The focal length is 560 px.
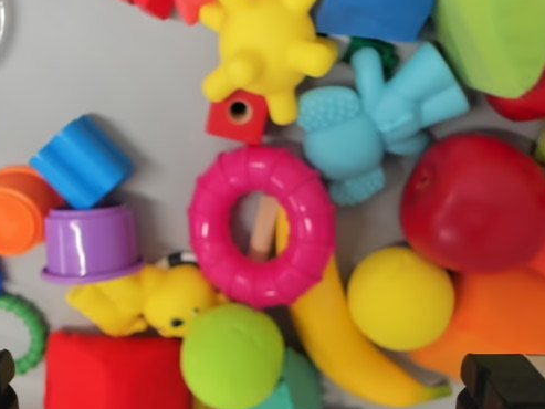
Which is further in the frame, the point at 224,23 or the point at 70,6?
the point at 70,6

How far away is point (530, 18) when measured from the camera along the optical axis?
9.82 inches

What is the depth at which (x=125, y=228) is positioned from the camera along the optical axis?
322 mm

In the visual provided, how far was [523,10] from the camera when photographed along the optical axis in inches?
9.77

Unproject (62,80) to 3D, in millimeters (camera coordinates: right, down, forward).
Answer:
(-122, -72, 327)

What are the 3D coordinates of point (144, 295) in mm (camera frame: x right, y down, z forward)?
(-77, 55, 336)

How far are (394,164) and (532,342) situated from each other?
0.438ft

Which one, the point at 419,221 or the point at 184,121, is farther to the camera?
the point at 184,121

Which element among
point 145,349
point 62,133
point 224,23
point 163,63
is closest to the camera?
point 224,23

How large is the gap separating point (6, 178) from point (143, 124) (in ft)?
0.28

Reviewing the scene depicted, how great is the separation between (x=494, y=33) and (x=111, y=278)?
228 mm

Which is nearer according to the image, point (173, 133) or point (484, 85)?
point (484, 85)

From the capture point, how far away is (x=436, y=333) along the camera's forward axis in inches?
12.81

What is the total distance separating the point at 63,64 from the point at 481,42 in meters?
0.22

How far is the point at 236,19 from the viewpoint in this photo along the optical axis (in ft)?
0.88

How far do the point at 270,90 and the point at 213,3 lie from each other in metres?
0.05

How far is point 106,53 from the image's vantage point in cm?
32.3

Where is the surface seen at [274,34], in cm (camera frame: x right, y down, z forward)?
(0.1, -7.9, 26.5)

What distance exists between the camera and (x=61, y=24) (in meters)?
0.32

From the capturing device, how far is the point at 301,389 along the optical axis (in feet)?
1.14

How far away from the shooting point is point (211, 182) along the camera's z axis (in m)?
0.32

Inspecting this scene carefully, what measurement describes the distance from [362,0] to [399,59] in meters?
0.07

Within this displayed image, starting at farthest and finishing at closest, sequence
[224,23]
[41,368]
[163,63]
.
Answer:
[41,368] → [163,63] → [224,23]
